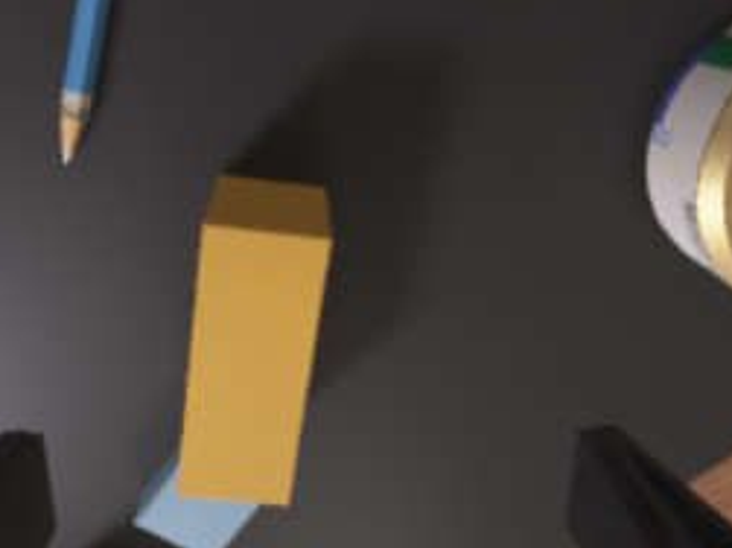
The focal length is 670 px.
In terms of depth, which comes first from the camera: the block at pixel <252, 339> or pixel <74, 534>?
block at pixel <252, 339>

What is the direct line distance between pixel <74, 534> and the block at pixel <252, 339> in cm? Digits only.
12.9

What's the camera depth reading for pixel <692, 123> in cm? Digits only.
17.9

